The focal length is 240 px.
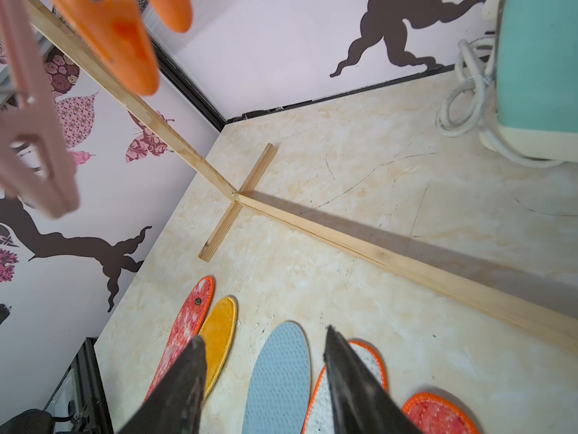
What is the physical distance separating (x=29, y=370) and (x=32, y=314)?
0.137 metres

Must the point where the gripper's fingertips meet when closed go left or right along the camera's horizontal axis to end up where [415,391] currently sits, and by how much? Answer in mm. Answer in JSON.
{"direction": "right", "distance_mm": 120}

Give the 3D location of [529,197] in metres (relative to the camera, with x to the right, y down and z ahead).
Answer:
(0.226, -0.018, 0.255)

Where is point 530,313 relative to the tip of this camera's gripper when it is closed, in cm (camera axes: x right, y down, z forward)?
(17.7, 1.5, 9.5)

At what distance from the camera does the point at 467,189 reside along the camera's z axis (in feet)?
0.948

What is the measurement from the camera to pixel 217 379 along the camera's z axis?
0.347m

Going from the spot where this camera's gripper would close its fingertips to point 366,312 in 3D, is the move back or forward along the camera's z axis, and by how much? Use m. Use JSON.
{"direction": "forward", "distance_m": 0.187}

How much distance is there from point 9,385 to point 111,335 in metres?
0.263

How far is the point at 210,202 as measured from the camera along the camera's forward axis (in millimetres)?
602

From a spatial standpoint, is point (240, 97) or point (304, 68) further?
point (240, 97)

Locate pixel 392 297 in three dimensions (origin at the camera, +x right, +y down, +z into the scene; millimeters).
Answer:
(110, 80, 277)

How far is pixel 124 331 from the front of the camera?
54.2cm

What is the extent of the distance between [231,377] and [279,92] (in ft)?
1.914

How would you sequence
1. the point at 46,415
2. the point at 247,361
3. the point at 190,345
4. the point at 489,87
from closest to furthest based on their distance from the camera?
the point at 190,345 < the point at 489,87 < the point at 247,361 < the point at 46,415

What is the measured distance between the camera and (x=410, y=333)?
254 millimetres

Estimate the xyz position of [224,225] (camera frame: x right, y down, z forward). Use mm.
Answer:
(-135, 15, 492)

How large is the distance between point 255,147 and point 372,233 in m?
0.385

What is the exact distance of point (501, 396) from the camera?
0.206 meters

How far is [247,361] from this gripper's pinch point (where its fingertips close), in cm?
27.9

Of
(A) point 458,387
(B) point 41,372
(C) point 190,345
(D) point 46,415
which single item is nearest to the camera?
(C) point 190,345

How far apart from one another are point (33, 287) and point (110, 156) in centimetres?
35.7

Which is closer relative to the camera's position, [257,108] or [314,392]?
[314,392]

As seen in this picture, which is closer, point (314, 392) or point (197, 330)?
point (314, 392)

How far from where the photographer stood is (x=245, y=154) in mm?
614

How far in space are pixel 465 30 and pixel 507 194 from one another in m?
0.255

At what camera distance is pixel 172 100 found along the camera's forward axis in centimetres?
72.0

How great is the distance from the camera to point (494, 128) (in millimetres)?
259
